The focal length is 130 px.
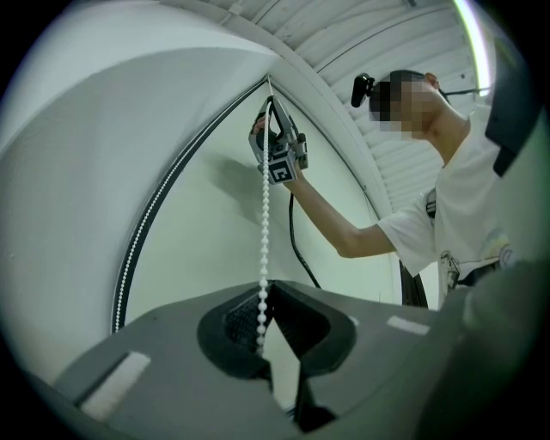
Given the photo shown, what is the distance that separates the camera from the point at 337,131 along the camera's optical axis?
0.967 metres

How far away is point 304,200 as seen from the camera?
0.323 metres

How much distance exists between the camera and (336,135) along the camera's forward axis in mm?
985

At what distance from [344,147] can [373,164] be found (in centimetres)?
62.6

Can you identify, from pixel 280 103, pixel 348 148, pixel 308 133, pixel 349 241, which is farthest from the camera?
pixel 348 148

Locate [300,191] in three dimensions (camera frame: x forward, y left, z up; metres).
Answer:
(0.317, -0.070, 0.072)

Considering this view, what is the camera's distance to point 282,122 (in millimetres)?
238

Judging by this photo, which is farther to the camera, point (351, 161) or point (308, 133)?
point (351, 161)

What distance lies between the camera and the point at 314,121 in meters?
0.886

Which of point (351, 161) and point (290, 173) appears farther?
point (351, 161)

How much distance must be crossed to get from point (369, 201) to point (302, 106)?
1504 millimetres

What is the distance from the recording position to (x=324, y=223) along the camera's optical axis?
0.323m

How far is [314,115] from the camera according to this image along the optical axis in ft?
2.789

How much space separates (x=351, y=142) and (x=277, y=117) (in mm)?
1261

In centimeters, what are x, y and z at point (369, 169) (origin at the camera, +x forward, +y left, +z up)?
(129.3, -117.9, 60.6)

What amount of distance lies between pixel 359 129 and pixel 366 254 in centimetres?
147.2

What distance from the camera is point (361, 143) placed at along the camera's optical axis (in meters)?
1.097

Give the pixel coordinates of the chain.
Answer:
(264, 232)
